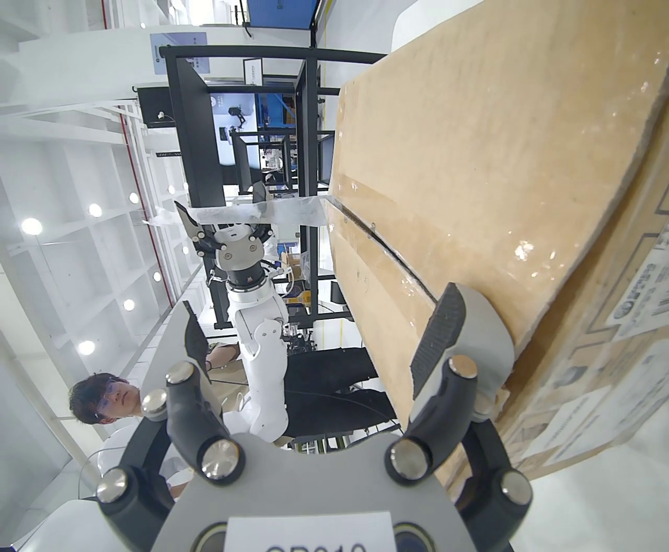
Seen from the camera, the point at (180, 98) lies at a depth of 23.2 inches.
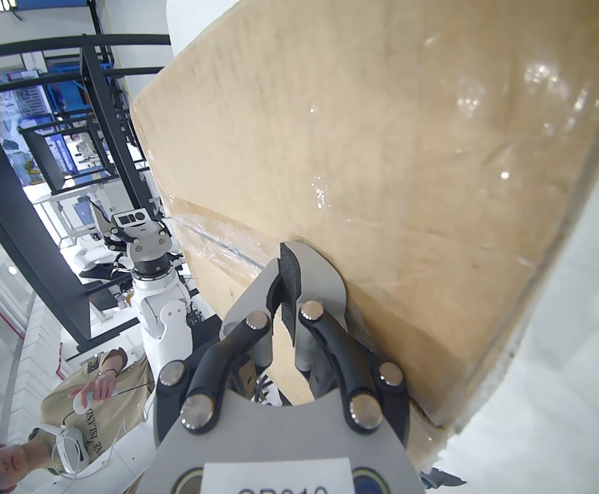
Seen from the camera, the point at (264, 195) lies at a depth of 4.8 inches.
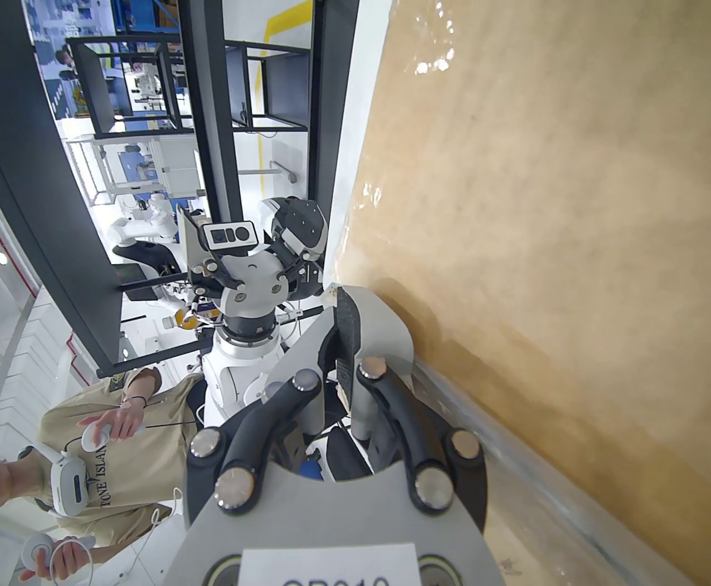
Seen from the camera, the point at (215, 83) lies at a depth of 15.6 inches.
